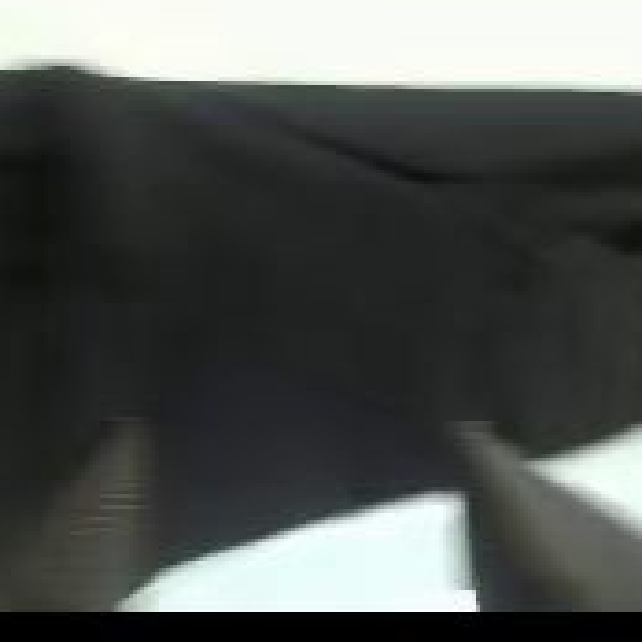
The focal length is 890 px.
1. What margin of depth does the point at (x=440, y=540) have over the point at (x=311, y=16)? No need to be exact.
71 mm
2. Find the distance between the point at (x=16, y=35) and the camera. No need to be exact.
256 mm
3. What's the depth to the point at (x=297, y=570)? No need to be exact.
340 mm
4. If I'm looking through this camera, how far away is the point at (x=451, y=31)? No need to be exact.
338 mm
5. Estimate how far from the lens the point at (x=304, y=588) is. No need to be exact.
344 mm
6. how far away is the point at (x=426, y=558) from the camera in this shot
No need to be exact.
375 mm
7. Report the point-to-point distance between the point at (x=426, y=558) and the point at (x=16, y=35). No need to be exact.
256 mm
